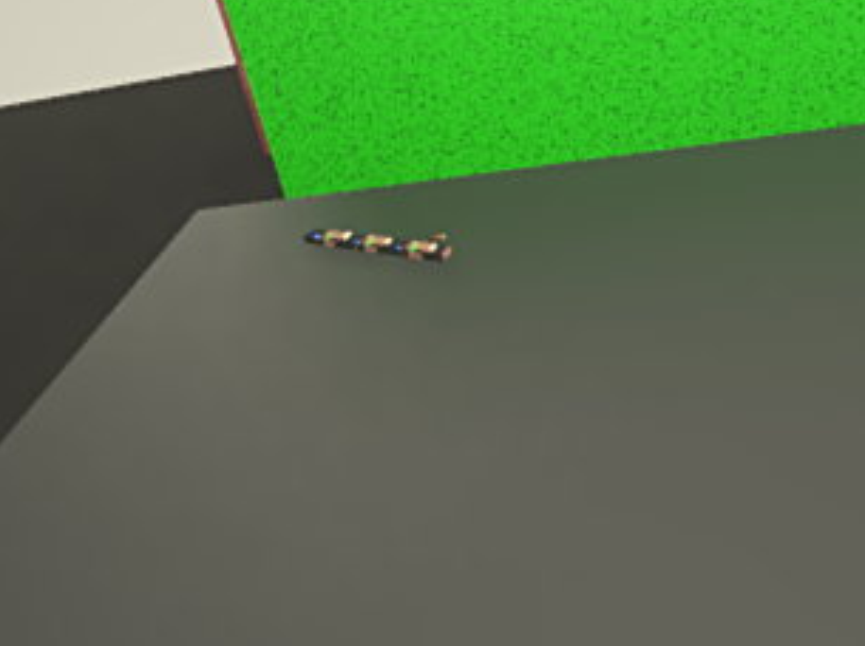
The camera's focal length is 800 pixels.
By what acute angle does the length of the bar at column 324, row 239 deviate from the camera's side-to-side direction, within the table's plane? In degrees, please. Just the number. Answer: 33
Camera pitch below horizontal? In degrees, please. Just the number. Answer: 33
